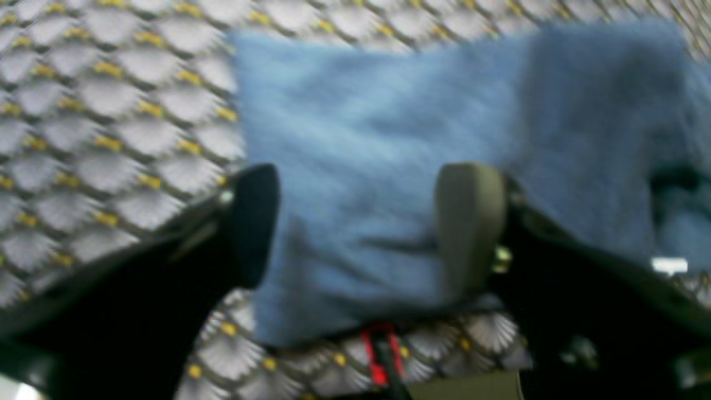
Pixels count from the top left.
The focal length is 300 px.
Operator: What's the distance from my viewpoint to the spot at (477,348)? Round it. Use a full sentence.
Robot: The estimated depth of the spot at (477,348) from the camera is 7 inches.
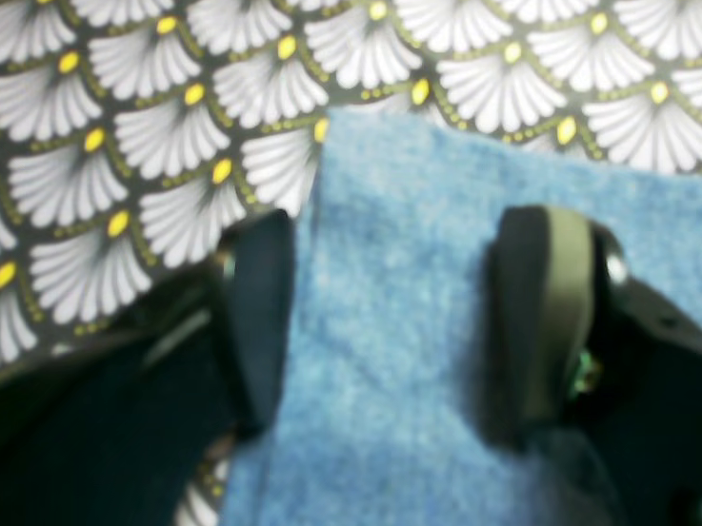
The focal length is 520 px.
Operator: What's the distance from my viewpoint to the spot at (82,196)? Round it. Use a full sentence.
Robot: The estimated depth of the spot at (82,196) from the camera is 6 inches.
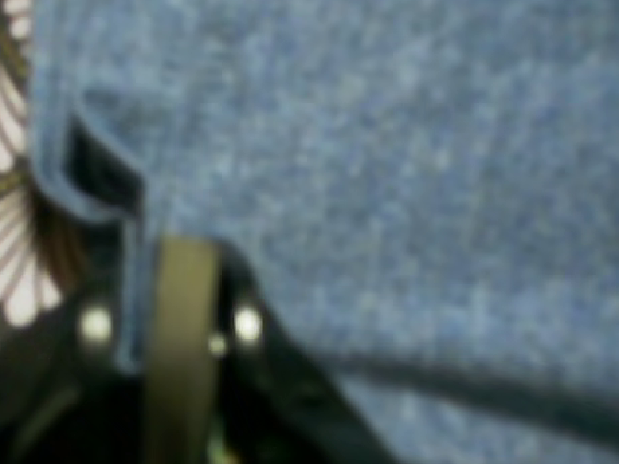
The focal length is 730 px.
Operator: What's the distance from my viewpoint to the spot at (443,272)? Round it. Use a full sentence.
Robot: The estimated depth of the spot at (443,272) from the camera is 4 inches.
